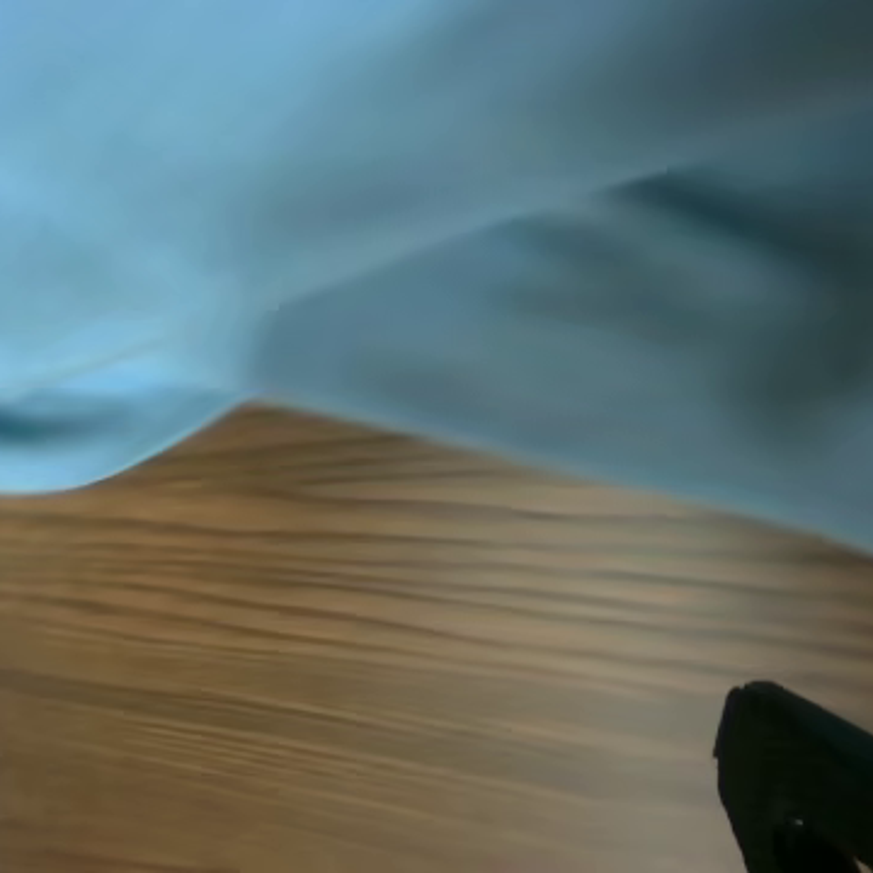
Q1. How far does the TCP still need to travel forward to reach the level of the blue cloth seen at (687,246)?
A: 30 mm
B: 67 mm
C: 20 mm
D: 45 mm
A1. D

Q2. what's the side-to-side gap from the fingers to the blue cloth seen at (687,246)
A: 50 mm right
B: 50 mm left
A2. A

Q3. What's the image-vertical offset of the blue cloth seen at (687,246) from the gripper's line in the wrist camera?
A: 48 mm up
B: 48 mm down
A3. A

